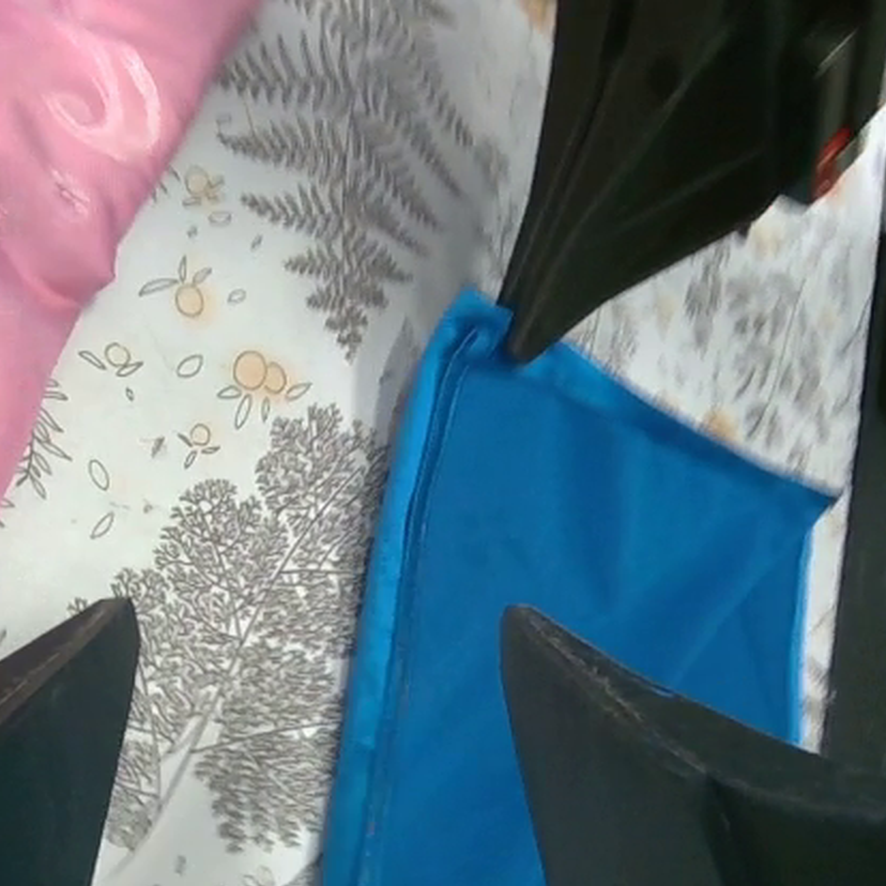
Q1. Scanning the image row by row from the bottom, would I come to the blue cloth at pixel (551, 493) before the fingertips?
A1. No.

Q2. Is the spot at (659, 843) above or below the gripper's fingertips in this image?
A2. Below.

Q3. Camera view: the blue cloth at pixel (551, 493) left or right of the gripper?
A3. Right.

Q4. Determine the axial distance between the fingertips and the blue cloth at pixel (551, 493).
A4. About 106 mm.

